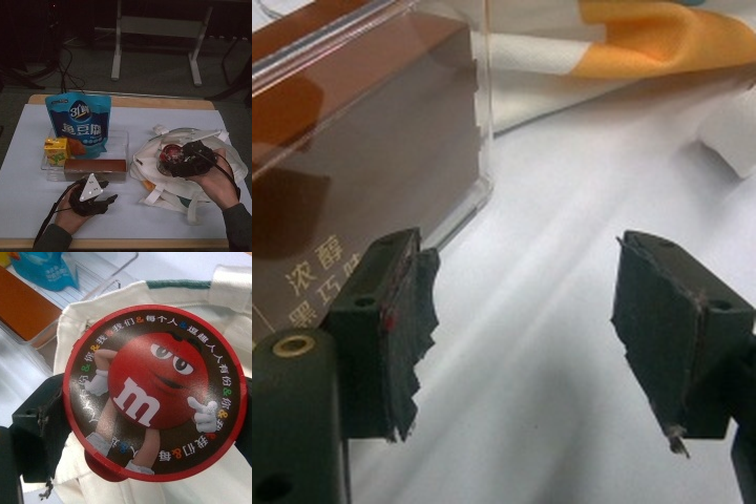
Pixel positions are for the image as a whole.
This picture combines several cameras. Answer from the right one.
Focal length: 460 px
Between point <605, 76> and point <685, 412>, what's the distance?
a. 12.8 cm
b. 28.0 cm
a
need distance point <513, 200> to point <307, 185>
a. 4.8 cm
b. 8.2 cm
b
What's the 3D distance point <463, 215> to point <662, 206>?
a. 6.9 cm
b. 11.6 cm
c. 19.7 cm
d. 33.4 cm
a
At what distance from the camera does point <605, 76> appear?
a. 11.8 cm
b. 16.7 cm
b
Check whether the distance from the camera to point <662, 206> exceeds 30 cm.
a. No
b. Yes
a
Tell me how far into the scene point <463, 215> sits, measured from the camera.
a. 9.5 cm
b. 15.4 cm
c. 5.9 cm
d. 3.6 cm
b
